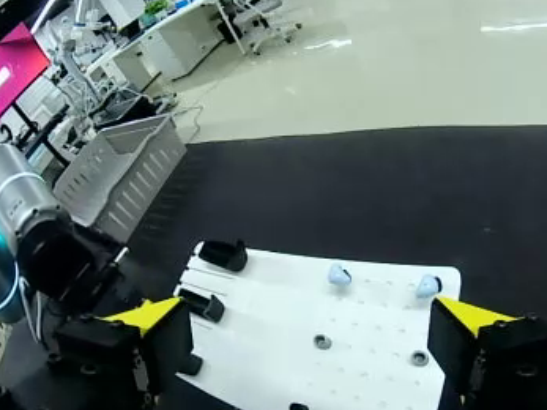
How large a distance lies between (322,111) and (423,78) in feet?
2.114

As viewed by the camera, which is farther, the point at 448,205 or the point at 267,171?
the point at 267,171

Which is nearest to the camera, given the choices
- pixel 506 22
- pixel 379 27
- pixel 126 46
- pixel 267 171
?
pixel 267 171

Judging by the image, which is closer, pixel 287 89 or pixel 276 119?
pixel 276 119

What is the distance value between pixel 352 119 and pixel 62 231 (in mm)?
1697

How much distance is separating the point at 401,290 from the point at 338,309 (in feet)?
0.182

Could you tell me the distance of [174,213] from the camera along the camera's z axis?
1.610 ft

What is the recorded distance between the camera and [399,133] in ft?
1.206

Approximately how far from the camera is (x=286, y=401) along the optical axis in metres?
0.239

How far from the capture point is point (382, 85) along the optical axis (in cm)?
183.4

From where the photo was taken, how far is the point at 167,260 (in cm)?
42.6

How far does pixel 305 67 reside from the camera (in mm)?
2486

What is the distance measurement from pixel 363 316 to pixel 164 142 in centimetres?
44.4

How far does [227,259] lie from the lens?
33.9cm

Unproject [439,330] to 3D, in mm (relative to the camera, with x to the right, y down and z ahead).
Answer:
(51, 41, 92)

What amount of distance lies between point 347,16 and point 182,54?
2075mm

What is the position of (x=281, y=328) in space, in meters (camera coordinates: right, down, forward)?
(0.005, 0.111, 0.285)

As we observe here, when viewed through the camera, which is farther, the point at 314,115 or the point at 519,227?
the point at 314,115

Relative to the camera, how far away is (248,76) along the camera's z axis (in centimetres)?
289.4

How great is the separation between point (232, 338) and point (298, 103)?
6.655ft

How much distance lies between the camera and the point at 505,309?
0.196 metres

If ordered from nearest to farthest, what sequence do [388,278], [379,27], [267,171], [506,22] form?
[388,278] < [267,171] < [506,22] < [379,27]

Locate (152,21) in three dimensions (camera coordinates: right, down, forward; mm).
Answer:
(-1724, -2417, 3808)
